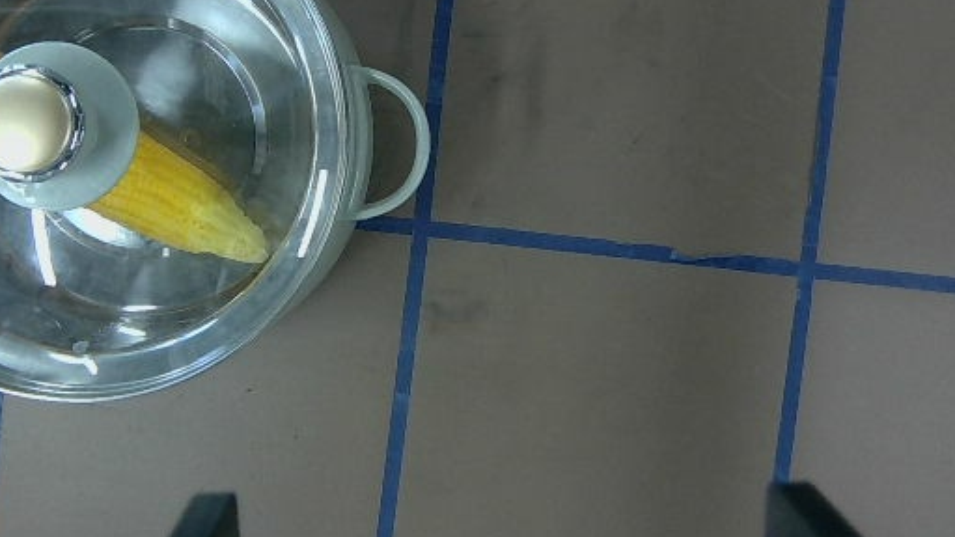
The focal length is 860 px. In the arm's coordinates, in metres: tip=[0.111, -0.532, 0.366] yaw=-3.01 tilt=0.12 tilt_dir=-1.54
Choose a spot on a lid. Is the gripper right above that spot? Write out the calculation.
Lid: at (60, 8)
Where the gripper would land: (447, 299)
Offset right in the picture ≈ -0.198 m
Offset up in the picture ≈ 0.162 m
Picture right, in the arm's axes = (cos(yaw), sin(yaw)) = (cos(-3.01), sin(-3.01)) = (-0.991, -0.131)
Picture up, in the arm's axes = (-sin(yaw), cos(yaw)) = (0.131, -0.991)
Move = offset right × picture right + offset up × picture up = -0.198 × (-0.991, -0.131) + 0.162 × (0.131, -0.991) = (0.217, -0.135) m
Goal = tip + move = (0.111, -0.532) + (0.217, -0.135) = (0.328, -0.667) m
Distance to move = √(0.217² + (-0.135)²) = 0.256 m
Lined up (within 0.02 m)? 0.256 ≥ 0.02, so no
